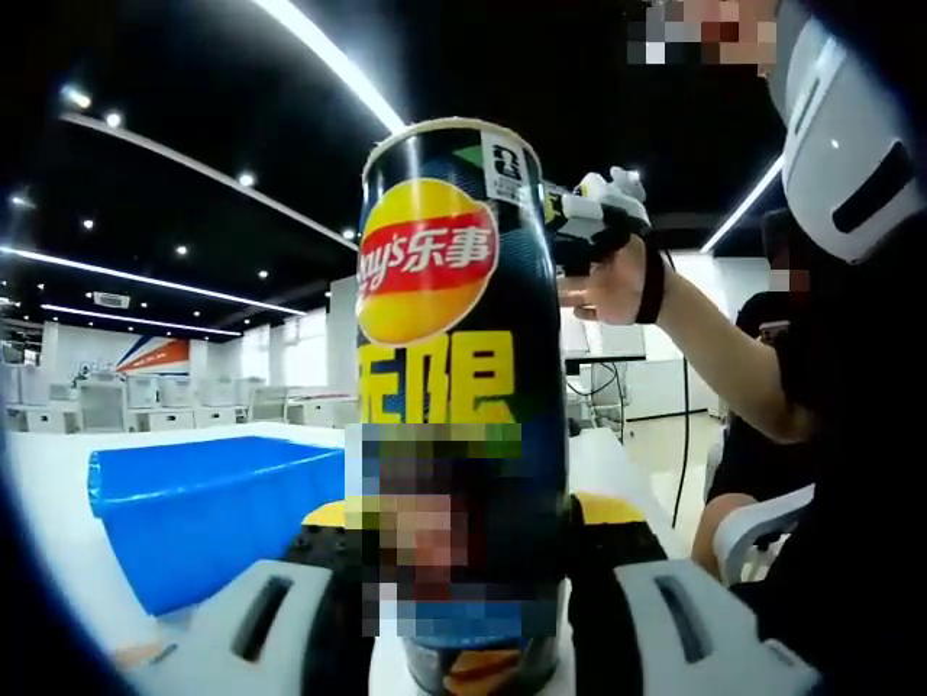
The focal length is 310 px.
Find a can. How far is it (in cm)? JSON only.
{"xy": [458, 311], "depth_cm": 6.6}
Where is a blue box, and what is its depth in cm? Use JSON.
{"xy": [246, 511], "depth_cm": 13.6}
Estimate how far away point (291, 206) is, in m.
2.563
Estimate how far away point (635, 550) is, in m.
0.062
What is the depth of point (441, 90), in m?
1.600
